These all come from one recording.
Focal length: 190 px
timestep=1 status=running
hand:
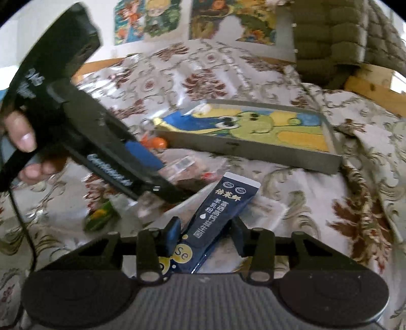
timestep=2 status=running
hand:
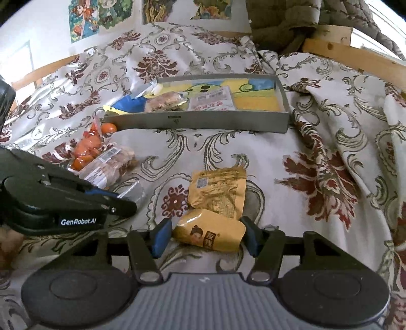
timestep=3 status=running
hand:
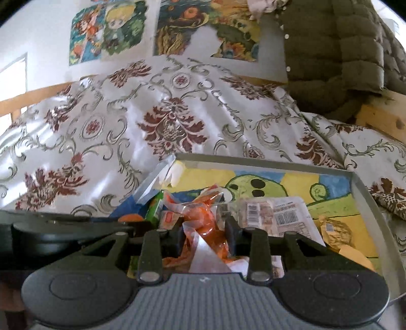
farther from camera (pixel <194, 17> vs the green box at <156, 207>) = pixel <194, 17>
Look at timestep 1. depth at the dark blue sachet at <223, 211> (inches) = 5.9
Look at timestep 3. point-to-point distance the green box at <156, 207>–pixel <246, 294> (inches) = 8.3
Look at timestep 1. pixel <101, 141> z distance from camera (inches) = 4.0
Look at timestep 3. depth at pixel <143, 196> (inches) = 10.1
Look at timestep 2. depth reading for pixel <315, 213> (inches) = 6.4
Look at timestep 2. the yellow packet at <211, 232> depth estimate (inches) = 4.7
